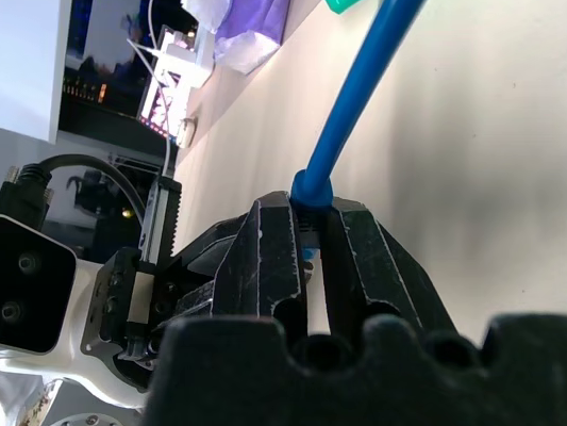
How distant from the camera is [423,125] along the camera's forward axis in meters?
0.199

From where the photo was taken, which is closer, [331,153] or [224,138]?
[331,153]

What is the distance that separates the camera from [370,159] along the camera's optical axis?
0.230 m

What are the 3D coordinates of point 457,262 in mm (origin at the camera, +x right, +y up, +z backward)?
(69, -19, -168)

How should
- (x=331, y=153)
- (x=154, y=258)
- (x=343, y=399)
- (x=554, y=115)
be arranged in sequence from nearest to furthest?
1. (x=343, y=399)
2. (x=331, y=153)
3. (x=554, y=115)
4. (x=154, y=258)

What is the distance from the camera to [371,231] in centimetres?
9.0

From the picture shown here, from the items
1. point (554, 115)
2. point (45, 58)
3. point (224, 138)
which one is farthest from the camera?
point (45, 58)

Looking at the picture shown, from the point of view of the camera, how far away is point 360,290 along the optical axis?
7.4 cm

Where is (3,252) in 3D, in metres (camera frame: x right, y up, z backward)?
(-0.099, -0.014, -0.146)

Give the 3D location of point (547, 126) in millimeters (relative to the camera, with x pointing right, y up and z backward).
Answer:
(92, 30, -146)

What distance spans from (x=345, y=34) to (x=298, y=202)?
0.215 meters

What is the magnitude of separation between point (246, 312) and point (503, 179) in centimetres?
12.7

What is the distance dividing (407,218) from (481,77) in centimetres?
6.8

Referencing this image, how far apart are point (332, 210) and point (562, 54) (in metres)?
0.110

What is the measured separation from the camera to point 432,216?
185mm

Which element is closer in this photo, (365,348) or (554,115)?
(365,348)

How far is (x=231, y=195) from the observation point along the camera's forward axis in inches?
16.39

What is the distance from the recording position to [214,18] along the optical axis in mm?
396

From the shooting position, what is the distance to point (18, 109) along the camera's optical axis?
125.3 centimetres

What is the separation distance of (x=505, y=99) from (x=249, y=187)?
0.797 ft

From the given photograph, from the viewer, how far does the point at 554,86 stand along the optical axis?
0.146m

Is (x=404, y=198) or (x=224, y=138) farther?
(x=224, y=138)

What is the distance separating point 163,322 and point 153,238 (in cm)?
4.6
